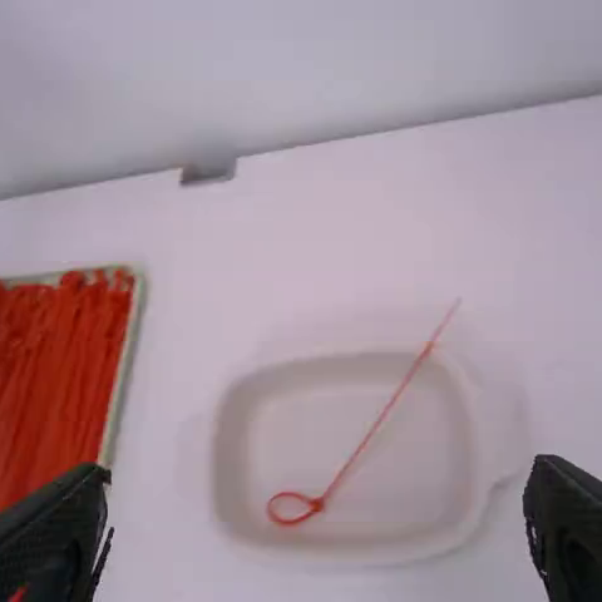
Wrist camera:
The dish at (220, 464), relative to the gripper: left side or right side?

left

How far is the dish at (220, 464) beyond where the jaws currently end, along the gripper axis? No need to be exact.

20 cm

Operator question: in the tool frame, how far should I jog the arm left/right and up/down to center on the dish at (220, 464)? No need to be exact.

7 cm to the left, 19 cm down

